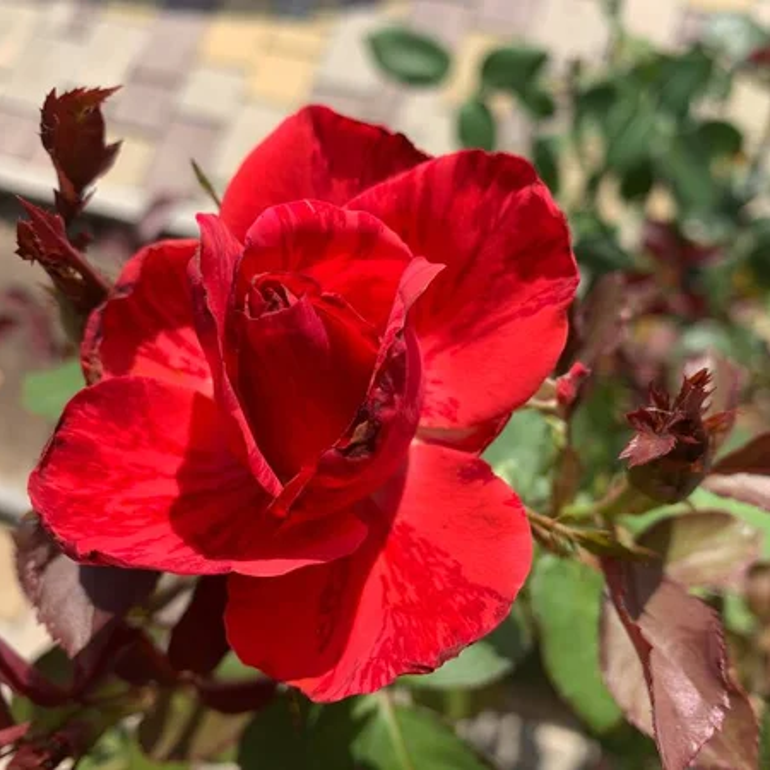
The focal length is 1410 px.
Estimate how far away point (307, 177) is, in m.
0.264
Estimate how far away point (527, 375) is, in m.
0.260
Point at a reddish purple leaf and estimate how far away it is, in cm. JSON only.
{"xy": [74, 591], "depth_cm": 27.3}
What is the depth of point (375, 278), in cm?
24.7
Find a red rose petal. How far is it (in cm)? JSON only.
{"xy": [168, 490], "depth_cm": 25.3}
